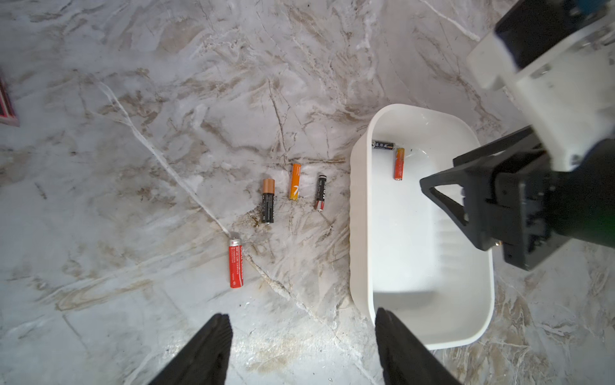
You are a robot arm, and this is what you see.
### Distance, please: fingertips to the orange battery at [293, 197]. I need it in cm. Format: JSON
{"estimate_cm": 17.2}

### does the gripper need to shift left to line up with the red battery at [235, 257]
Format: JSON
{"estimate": true}

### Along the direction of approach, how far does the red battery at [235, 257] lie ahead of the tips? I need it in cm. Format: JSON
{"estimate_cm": 11.7}

